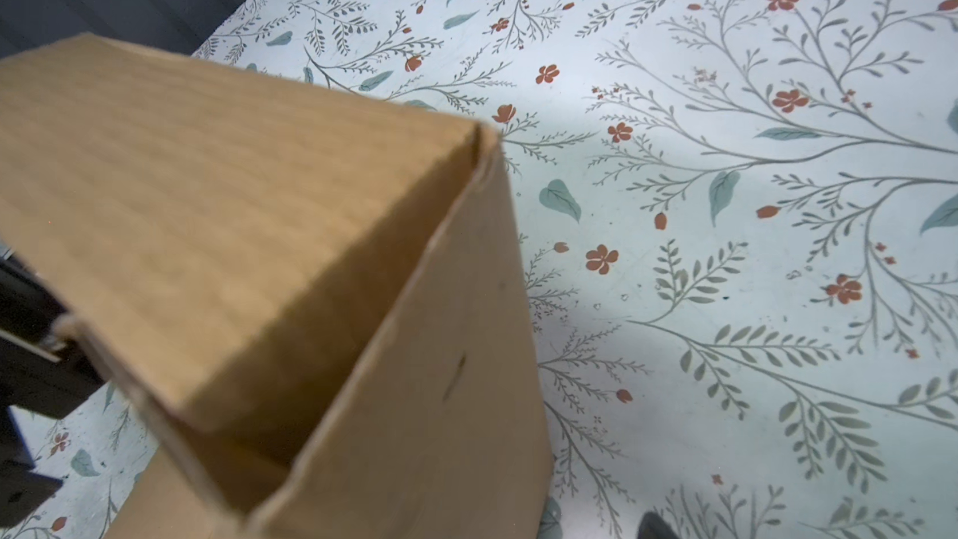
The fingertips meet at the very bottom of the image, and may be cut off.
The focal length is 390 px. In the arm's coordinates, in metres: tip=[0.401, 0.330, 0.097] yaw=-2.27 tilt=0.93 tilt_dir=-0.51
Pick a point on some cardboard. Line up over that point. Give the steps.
Cardboard: pixel (268, 235)
Where the gripper would land: (556, 521)
Gap right in the picture ≈ -0.009 m
Gap up in the picture ≈ 0.031 m
Picture right, in the arm's axes = (cos(yaw), sin(yaw)) = (cos(-2.27), sin(-2.27)) = (-0.644, -0.765)
Picture up, in the arm's axes = (-sin(yaw), cos(yaw)) = (0.765, -0.644)
Move = gap right · picture right + gap up · picture up = -0.009 · (-0.644, -0.765) + 0.031 · (0.765, -0.644) = (0.030, -0.013) m
Goal = tip + move = (0.401, 0.330) + (0.030, -0.013) = (0.431, 0.317) m
Distance to move = √(0.030² + (-0.013)²) = 0.033 m
Lined up before the move (within 0.02 m)? 0.033 ≥ 0.02, so no
